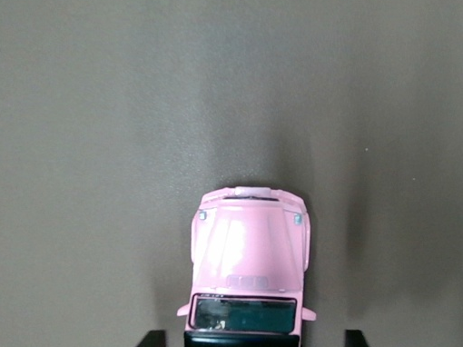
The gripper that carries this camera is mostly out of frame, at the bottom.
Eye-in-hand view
Question: whats the distance gripper tips -> the pink jeep toy seen at 245,312
(in centimetres) Round it.
Answer: 4 centimetres.

